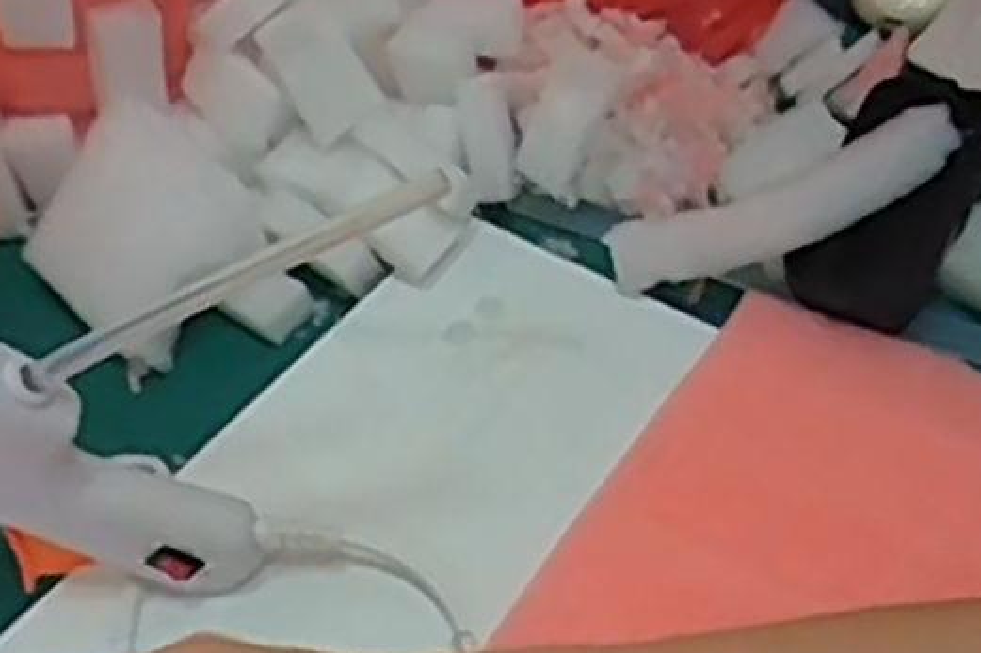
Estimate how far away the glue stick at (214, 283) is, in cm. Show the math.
Endpoints: (26, 380), (450, 175)
Physical size ≈ 12.2 cm
Size in the image = √((450 - 26)² + (380 - 175)²) = 471 px
Focal length ≈ 1460 px
Distance = focal length · physical size / size in the image = 1460 · 12.2 / 471 = 37.8 cm
